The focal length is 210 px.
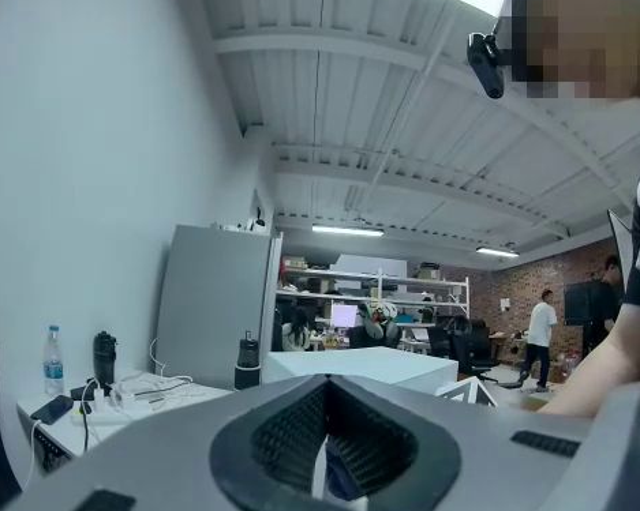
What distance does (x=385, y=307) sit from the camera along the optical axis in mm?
1707

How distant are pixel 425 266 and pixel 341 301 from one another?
183.3 cm

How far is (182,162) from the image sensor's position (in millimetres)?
1038

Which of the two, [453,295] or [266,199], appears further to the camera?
[453,295]

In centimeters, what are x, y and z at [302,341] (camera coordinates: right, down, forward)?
(-22.9, 108.2, 245.8)

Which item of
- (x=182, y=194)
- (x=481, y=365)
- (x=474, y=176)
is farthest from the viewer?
(x=481, y=365)

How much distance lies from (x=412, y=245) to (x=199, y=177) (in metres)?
4.12

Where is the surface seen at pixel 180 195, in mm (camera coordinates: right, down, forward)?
(-808, -364, 1072)

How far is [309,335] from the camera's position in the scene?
8.399ft

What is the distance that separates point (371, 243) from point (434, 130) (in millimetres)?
2689

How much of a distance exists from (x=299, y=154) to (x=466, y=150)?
75.16 inches

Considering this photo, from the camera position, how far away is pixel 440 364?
0.45m

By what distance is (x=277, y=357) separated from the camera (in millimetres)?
466

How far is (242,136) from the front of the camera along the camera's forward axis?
1.86m

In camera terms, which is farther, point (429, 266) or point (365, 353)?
point (429, 266)

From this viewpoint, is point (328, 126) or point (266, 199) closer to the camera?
point (328, 126)

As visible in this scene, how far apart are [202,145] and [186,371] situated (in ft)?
4.45

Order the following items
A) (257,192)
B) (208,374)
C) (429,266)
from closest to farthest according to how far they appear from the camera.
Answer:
(208,374) → (257,192) → (429,266)

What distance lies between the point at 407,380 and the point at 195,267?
3.182ft

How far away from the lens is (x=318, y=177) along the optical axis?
2494 millimetres

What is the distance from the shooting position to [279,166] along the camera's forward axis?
8.052 ft

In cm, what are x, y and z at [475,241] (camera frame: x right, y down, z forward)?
(347.7, -37.4, 399.3)

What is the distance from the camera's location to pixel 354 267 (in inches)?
176.06
